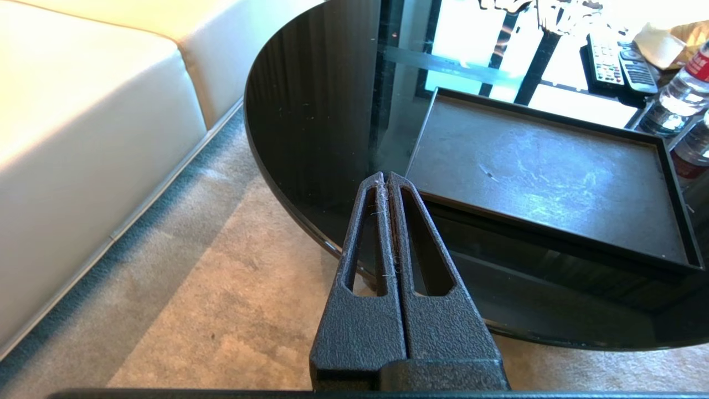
Less than 80 cm between the lens and the tray at column 545, row 171? Write 1 for yes and 0 for no.
=> 1
ok so the spot at column 552, row 298 and the spot at column 238, row 333, which one is further away from the camera in this shot
=> spot at column 238, row 333
How far back from the lens is the spot at column 386, row 73 in cm? A rough figure will do.
=> 65
